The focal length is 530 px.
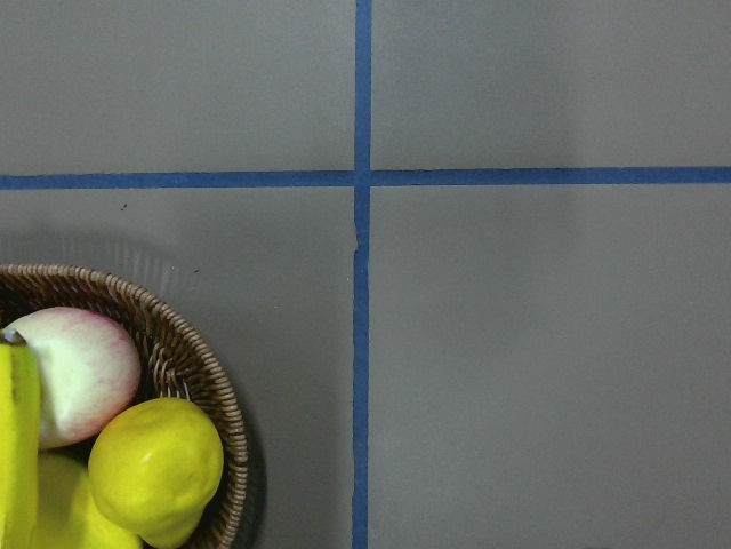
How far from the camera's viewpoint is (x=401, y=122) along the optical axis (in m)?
0.331

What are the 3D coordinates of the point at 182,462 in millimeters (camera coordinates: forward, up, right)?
(275, -99, -96)

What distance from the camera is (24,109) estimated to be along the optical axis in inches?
13.90

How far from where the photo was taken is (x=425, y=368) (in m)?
0.336

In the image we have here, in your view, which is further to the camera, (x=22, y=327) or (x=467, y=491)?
(x=467, y=491)

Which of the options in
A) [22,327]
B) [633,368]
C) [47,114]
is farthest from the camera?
[47,114]

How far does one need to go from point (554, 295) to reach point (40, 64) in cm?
36.8

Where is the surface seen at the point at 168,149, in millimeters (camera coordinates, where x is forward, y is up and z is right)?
(345, 81, -130)

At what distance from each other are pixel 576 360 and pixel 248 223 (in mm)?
224

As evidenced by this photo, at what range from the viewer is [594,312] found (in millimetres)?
326

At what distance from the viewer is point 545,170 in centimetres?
32.5

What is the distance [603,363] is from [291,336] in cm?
19.6

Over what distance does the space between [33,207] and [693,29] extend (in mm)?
434

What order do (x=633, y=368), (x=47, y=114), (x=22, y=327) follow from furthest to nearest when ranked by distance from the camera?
(x=47, y=114) → (x=633, y=368) → (x=22, y=327)

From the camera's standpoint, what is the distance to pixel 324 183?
0.337 metres

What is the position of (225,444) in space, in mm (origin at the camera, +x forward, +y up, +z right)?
(308, -100, -82)

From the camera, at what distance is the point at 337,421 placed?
342 mm

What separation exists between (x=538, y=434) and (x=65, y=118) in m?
0.370

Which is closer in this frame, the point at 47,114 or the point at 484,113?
the point at 484,113

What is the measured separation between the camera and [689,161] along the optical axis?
1.039ft

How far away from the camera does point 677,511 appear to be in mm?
325

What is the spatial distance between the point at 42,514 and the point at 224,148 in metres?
0.237

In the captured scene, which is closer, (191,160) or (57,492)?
(57,492)
